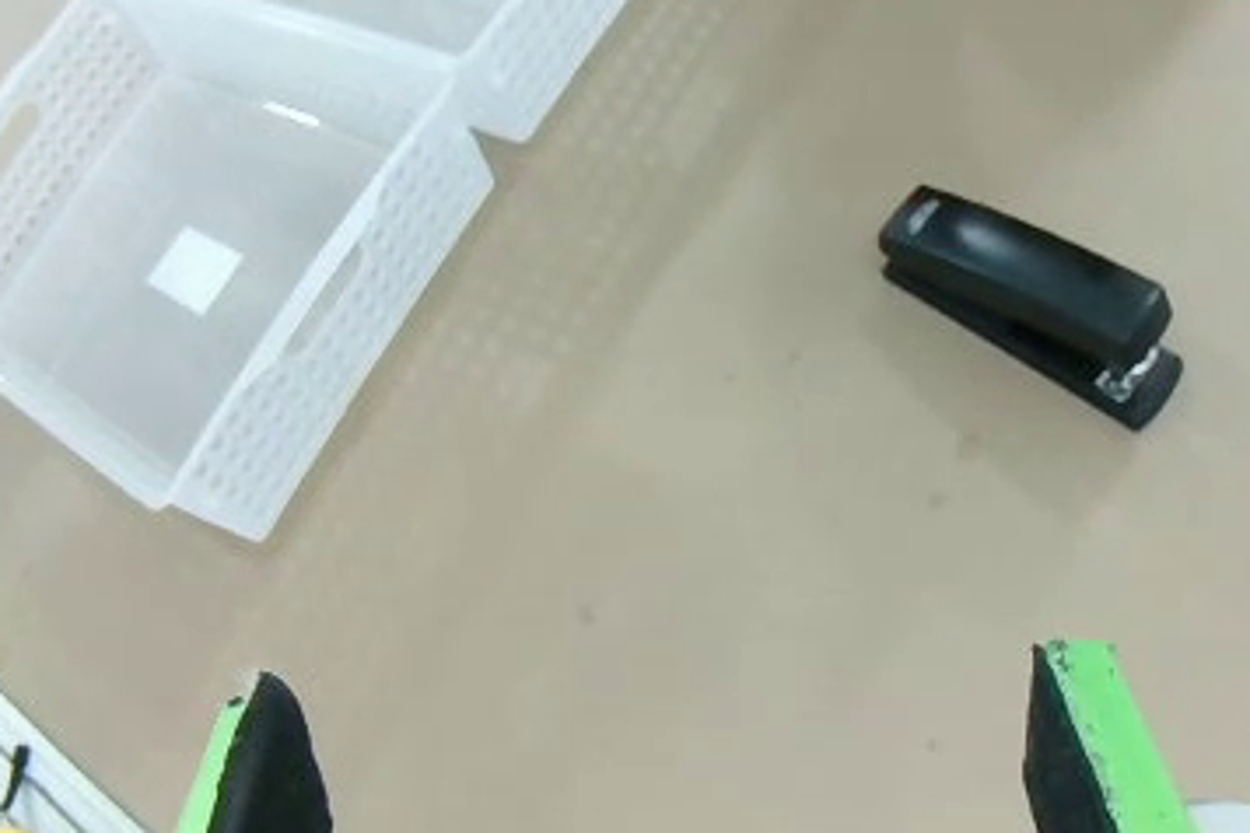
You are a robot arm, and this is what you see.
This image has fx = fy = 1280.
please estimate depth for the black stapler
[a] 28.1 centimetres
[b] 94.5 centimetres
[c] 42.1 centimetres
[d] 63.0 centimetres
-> c
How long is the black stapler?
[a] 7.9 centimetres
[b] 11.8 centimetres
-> b
